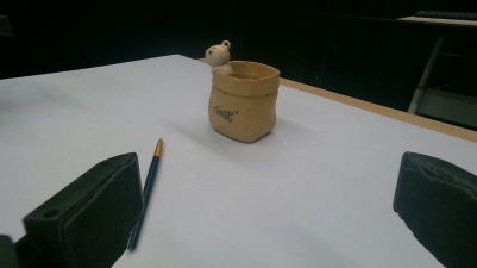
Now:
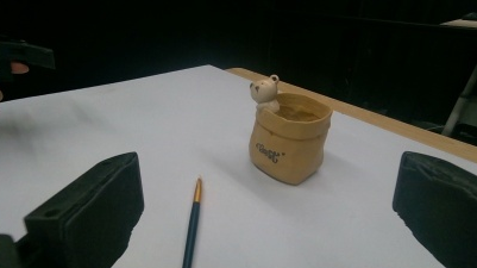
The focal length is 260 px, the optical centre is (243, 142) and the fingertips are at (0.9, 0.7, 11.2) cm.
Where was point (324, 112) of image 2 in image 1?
[272, 73]
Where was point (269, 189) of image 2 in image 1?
[226, 147]
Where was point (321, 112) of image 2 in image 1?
[271, 76]
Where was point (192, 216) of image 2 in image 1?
[151, 167]
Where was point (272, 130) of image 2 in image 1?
[225, 90]
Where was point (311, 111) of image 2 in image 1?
[263, 76]
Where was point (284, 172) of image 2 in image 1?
[239, 130]
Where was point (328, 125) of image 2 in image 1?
[277, 85]
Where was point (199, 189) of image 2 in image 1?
[159, 147]
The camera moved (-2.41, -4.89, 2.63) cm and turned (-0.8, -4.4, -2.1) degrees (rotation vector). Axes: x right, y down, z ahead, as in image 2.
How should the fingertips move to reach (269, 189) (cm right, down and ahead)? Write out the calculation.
Match in image 1: (226, 147)
Lens distortion: small
Corrected for the turn = (226, 147) rotated by (0.8, 4.4, 2.1) degrees = (246, 143)
Shift in y = 143 - 189 = -46 px
Pixels from centre = 143 - 142 = 1 px
Depth = (focal length * move down - pixels from centre * move ahead) / shift = (260 * (-4.89) - 1 * 2.63) / (-46) = (-1271.4 - 2.63) / (-46) = -1274.03 / (-46) = 27.7 cm
Right of the camera = (x - centre x) * depth / focal length = (269 - 243) * 27.7 / 260 = 2.8 cm
Down from the camera = (y - centre y) * depth / focal length = (189 - 142) * 27.7 / 260 = 5.0 cm
From the fingertips = (right, down, depth) - fingertips = (2.8, 5.0, 27.7) - (0.9, 0.7, 11.2) = (1.9, 4.3, 16.5) cm
Would the fingertips close on that exact spot? no
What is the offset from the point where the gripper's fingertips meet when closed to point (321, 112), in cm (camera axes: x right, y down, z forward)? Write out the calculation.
Match in image 1: (271, 76)
Lens distortion: small
Corrected for the turn = (271, 76) rotated by (0.8, 4.4, 2.1) degrees = (294, 73)
Shift in y = 73 - 112 = -39 px
Pixels from centre = 73 - 142 = -69 px
Depth = (focal length * move down - pixels from centre * move ahead) / shift = (260 * (-4.89) - (-69) * 2.63) / (-39) = (-1271.4 - (-181.47)) / (-39) = -1089.93 / (-39) = 27.9 cm
Right of the camera = (x - centre x) * depth / focal length = (321 - 243) * 27.9 / 260 = 8.4 cm
Down from the camera = (y - centre y) * depth / focal length = (112 - 142) * 27.9 / 260 = -3.2 cm
From the fingertips = (right, down, depth) - fingertips = (8.4, -3.2, 27.9) - (0.9, 0.7, 11.2) = (7.5, -3.9, 16.7) cm
Would the fingertips close on that exact spot? no
